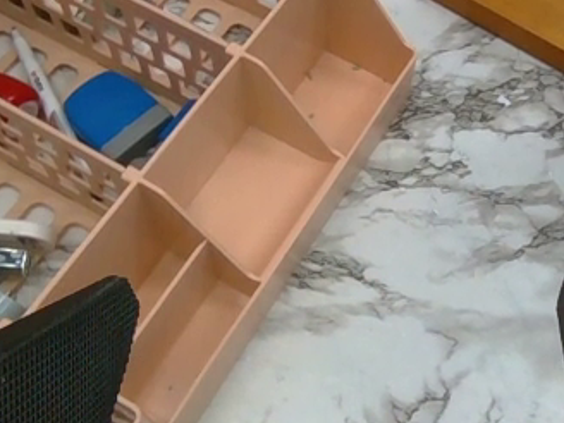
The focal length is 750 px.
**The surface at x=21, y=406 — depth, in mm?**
107 mm

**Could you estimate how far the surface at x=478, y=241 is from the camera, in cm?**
40.9 cm

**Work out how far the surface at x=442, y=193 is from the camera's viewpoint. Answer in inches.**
16.6 in

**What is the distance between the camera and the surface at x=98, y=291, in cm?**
13.7 cm

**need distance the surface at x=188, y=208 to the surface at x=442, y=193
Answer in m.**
0.143 m

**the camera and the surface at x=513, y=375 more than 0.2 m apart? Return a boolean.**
true

